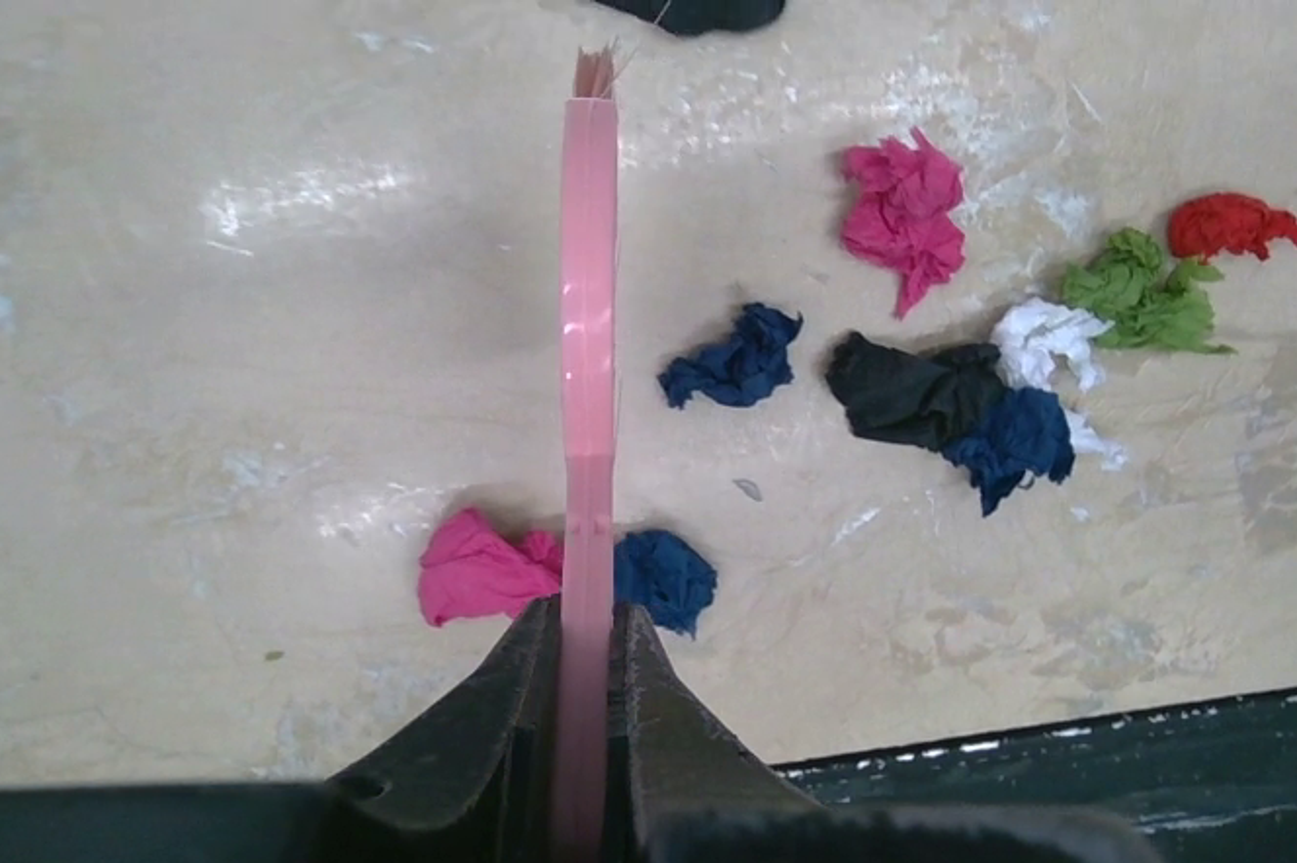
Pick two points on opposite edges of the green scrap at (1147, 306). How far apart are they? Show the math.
True span ≈ 4.4 cm
Edge pixels: (1146, 346), (1151, 238)
Span in pixels = √((1151 − 1146)² + (346 − 238)²) = 108 px
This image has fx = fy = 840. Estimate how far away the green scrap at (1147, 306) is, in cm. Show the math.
Depth = focal length × true span ÷ span in pixels = 840 × 4.4 ÷ 108 = 34.2 cm
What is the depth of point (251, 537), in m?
0.35
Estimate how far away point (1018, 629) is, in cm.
38.6
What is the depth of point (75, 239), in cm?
30.7
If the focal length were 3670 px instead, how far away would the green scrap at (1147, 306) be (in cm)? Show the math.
Depth = focal length × true span ÷ span in pixels = 3670 × 4.4 ÷ 108 = 149.5 cm
